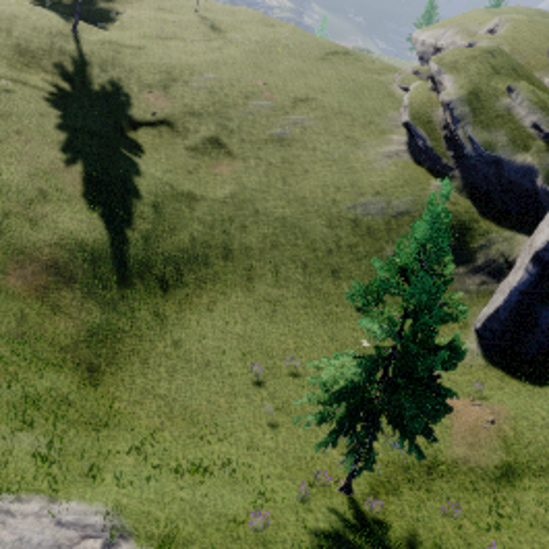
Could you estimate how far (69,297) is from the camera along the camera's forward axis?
1136 inches

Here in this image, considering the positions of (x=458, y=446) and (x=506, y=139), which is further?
(x=506, y=139)

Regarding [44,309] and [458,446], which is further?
[44,309]

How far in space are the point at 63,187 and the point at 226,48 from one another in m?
24.2

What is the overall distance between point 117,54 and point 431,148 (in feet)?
74.0

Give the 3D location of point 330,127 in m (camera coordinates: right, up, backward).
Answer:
(3.72, 9.93, -43.48)

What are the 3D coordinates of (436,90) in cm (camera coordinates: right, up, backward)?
(1067, 1220, -4167)

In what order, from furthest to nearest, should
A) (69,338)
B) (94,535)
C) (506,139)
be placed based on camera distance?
(506,139) → (69,338) → (94,535)

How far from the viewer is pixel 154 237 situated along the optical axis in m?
33.3

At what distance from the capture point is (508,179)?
3605cm

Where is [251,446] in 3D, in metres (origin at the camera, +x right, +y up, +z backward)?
(-0.57, -5.40, -24.32)

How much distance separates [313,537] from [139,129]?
1081 inches

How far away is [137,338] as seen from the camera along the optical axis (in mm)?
29170

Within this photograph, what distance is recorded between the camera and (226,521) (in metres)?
19.3

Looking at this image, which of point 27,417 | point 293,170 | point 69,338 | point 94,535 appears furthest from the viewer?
point 293,170

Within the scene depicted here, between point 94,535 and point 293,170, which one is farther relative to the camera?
point 293,170

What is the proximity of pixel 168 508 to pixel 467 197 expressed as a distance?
81.2 feet

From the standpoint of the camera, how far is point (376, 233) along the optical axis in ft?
117

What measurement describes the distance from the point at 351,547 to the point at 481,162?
2376 cm

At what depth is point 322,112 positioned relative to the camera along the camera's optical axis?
4492 cm

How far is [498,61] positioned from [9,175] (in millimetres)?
30069

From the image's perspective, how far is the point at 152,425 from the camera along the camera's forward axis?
25.8 m

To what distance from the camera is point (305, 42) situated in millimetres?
56727
